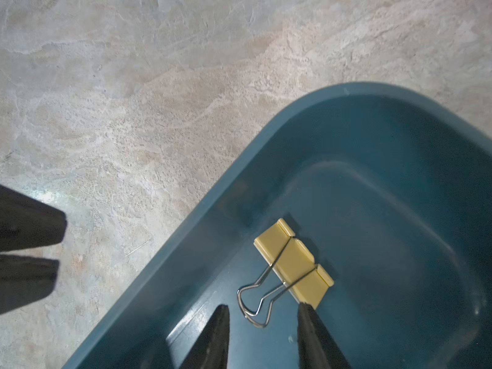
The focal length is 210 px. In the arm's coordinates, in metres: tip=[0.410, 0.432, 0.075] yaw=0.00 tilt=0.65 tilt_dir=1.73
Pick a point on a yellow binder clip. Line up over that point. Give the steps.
Yellow binder clip: at (289, 259)
Where the gripper would land: (272, 288)
Error right in the image ≈ 0.011 m
Error up in the image ≈ 0.019 m
Image right, in the arm's axes = (cos(yaw), sin(yaw)) = (cos(0.00), sin(0.00)) = (1.000, 0.000)
Image up, in the arm's axes = (-sin(yaw), cos(yaw)) = (0.000, 1.000)
Move = error right × image right + error up × image up = 0.011 × (1.000, 0.000) + 0.019 × (0.000, 1.000) = (0.011, 0.019) m
Goal = tip + move = (0.410, 0.432) + (0.011, 0.019) = (0.421, 0.451) m
Length of the move = √(0.011² + 0.019²) = 0.022 m
Already lined up (within 0.02 m)? 0.022 ≥ 0.02, so no
